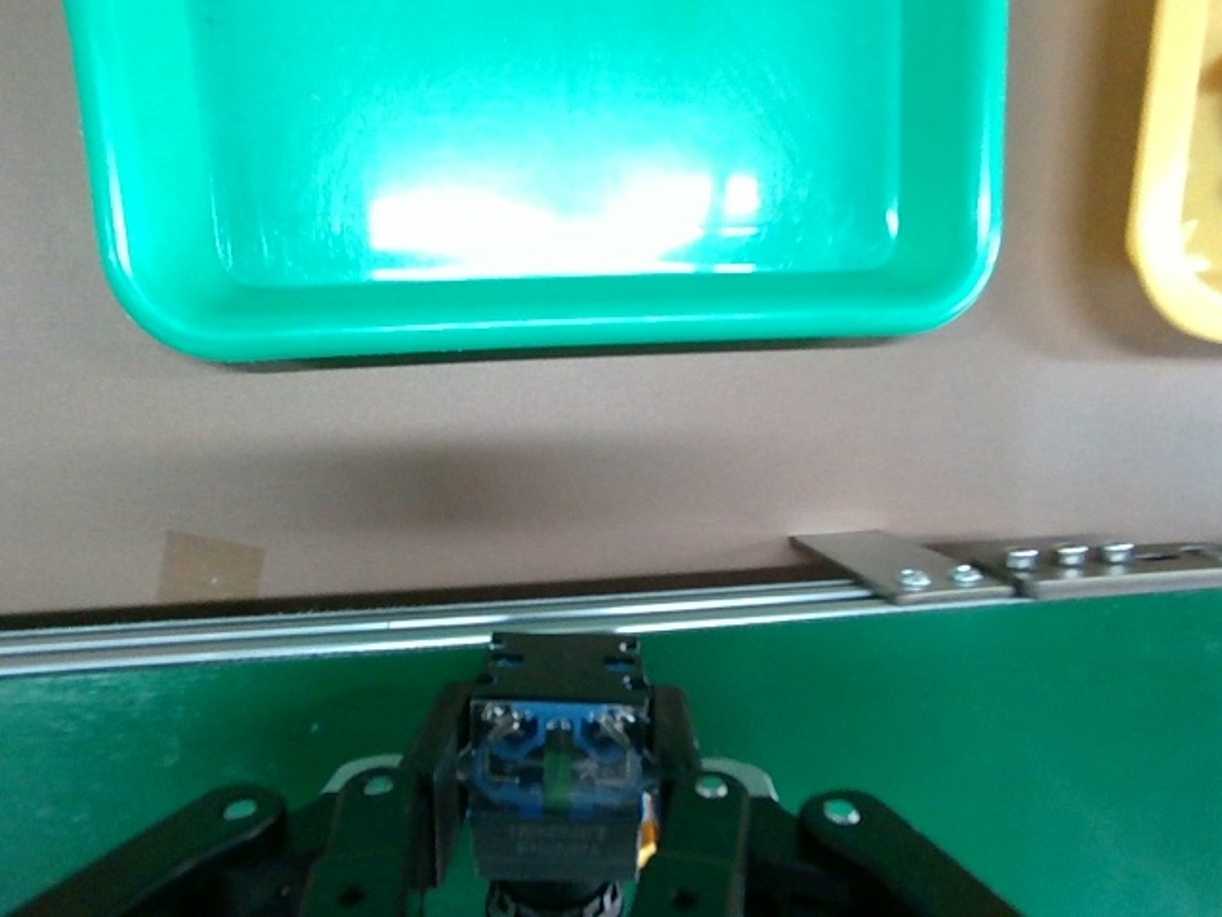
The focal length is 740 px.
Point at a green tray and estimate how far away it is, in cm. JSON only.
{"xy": [363, 176], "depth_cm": 22.0}
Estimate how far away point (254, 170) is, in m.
0.216
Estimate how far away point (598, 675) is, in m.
0.144
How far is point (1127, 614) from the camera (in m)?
0.193
